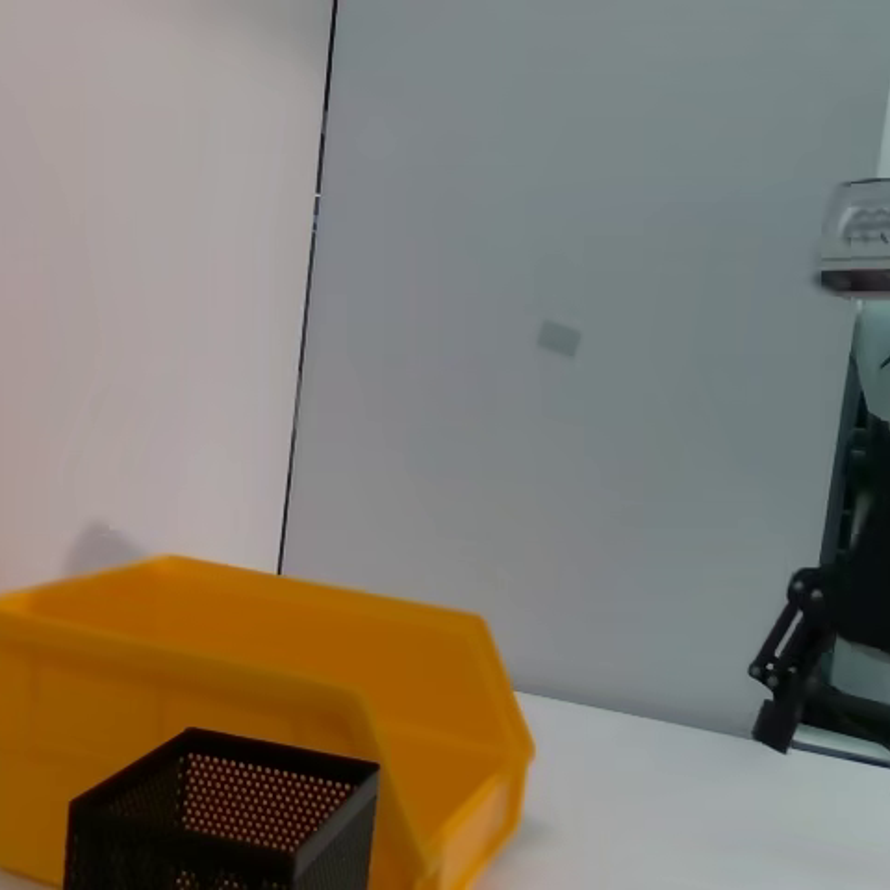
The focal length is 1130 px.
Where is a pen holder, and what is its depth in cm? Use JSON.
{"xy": [219, 816], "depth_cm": 39.6}
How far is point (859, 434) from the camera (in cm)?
242.3
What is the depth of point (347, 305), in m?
0.859
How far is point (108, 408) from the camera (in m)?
0.660
